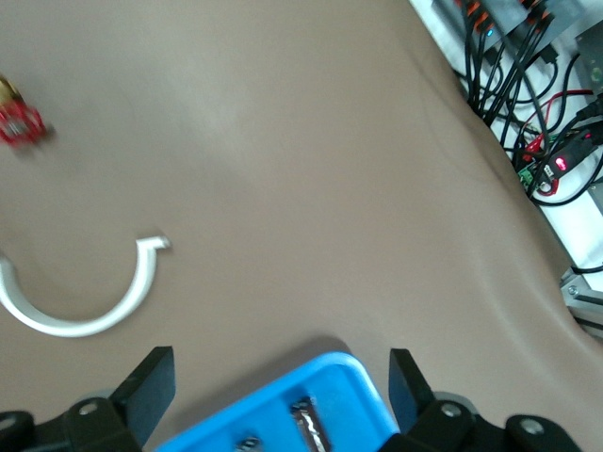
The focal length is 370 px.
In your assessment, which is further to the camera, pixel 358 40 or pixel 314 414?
pixel 358 40

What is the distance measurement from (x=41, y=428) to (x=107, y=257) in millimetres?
345

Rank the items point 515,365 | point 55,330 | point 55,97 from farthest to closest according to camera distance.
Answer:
point 515,365 > point 55,97 > point 55,330

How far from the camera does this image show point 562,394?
45.1cm

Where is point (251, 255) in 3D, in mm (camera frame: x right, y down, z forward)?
(-62, 30, 425)

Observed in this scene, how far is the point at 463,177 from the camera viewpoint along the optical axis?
0.45 m

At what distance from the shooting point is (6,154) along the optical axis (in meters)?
0.41

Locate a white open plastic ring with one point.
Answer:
[98,324]

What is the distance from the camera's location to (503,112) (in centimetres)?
45.6

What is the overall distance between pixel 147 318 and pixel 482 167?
0.44 m

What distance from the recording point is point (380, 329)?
43.5 centimetres

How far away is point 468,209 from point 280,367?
296 mm

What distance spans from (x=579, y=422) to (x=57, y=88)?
2.440ft

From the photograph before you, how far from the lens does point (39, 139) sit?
0.41 m

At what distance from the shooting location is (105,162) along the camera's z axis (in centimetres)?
41.4

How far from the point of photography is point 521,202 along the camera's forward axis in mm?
451

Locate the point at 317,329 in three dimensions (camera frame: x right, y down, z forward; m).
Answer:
(0.016, 0.116, 0.429)

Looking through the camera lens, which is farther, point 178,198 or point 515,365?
point 515,365
